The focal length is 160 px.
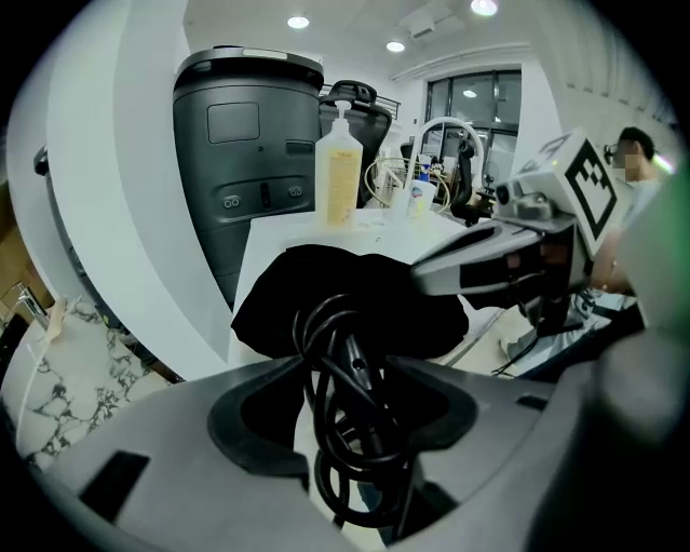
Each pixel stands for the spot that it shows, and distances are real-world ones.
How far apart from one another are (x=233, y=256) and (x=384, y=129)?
1.172 meters

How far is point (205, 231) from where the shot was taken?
0.433 metres

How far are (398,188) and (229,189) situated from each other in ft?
1.761

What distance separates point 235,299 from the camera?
0.594 ft

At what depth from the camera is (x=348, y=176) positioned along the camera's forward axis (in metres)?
0.340

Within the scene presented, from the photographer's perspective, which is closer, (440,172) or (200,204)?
(200,204)

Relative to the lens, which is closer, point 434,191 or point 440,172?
point 434,191

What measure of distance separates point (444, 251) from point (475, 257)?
39mm

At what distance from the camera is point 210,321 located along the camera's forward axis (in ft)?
1.279

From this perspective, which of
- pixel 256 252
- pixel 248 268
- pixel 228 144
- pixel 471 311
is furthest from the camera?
pixel 228 144

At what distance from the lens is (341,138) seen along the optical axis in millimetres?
288

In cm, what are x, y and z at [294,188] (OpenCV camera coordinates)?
(-18.7, -32.4, 54.5)

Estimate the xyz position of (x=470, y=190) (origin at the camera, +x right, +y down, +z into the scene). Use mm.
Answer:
(1312, -896, 1344)

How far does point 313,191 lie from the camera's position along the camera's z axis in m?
0.600

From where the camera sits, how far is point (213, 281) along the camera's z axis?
0.469 metres

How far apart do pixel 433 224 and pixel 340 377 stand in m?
0.634

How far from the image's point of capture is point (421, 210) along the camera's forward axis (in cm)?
49.5
